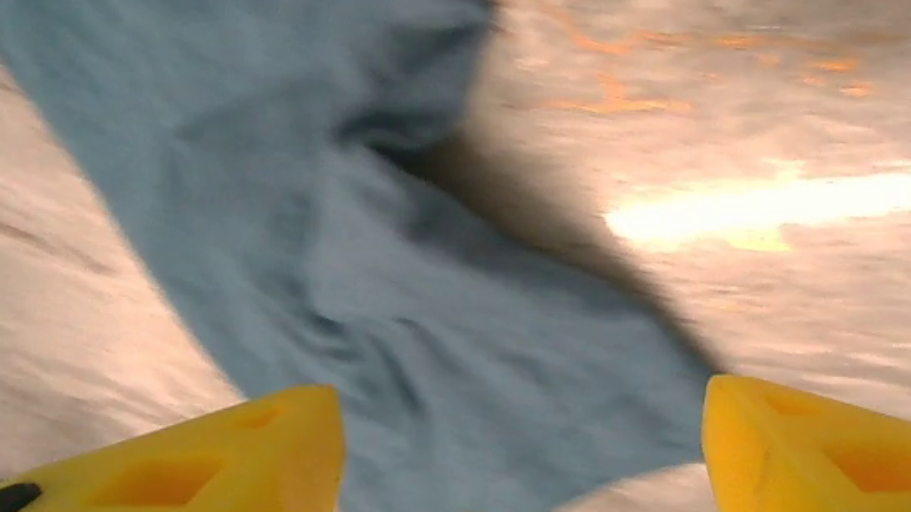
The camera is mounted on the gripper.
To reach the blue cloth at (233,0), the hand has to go left.
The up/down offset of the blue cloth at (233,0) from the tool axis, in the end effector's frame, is 1.3 inches up.
